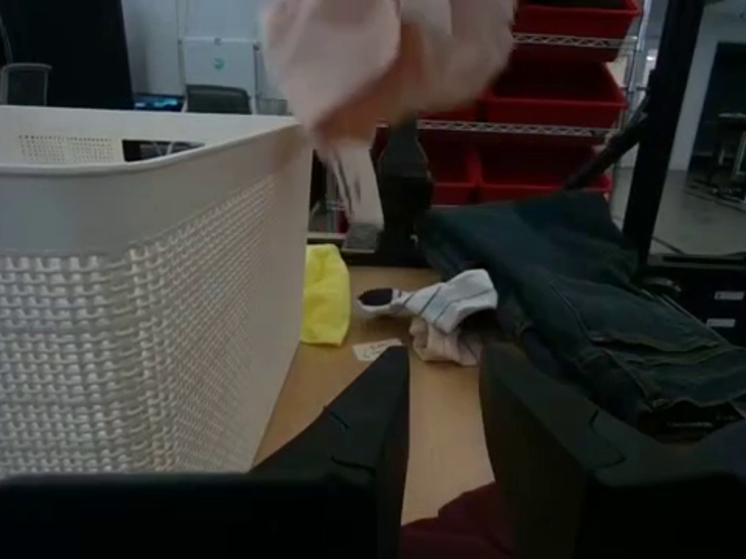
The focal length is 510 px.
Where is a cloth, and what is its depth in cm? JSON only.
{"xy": [327, 312], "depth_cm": 55.2}
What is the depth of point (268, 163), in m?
0.280
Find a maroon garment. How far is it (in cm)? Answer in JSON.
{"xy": [468, 534], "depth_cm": 28.1}
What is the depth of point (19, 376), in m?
0.177
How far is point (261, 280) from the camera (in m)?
0.318
